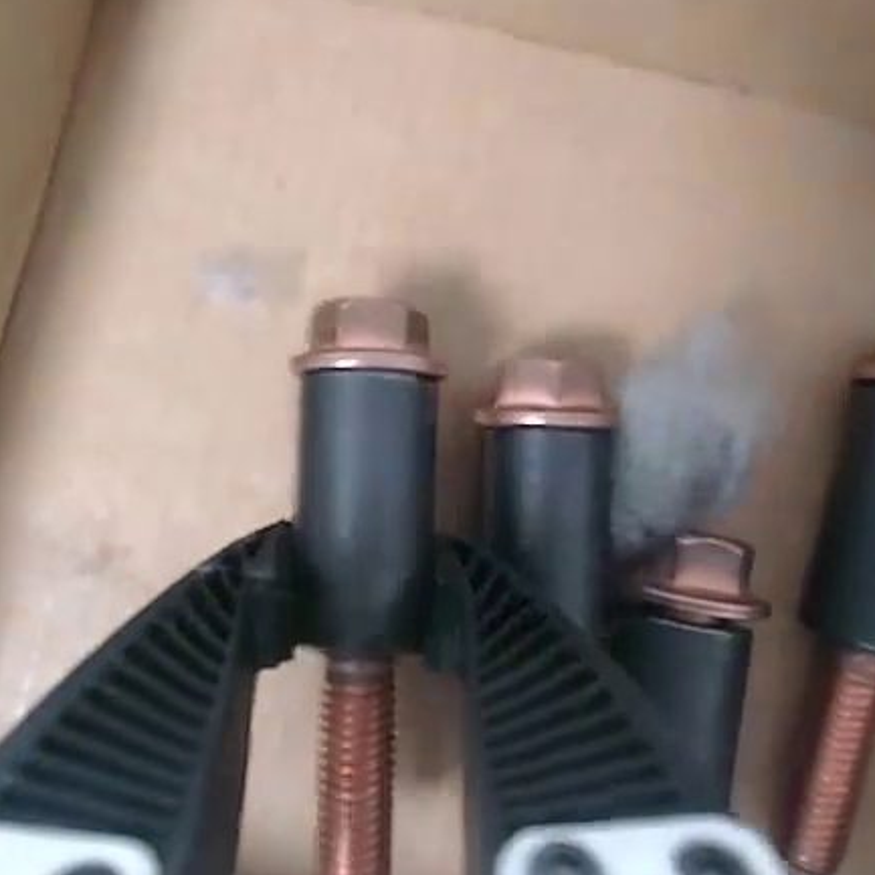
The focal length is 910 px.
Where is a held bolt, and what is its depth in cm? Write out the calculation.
Location: (356, 772)
Endpoints: (310, 595), (427, 595)
Size in the image = 427 − 310 = 117 px
True size ≈ 1.5 cm
Distance from the camera = focal length × true size / size in the image = 910 × 1.5 / 117 = 11.7 cm
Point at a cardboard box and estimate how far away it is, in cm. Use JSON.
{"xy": [144, 227], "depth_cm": 14.1}
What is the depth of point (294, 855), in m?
0.13
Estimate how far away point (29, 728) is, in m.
0.09
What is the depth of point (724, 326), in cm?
13.8
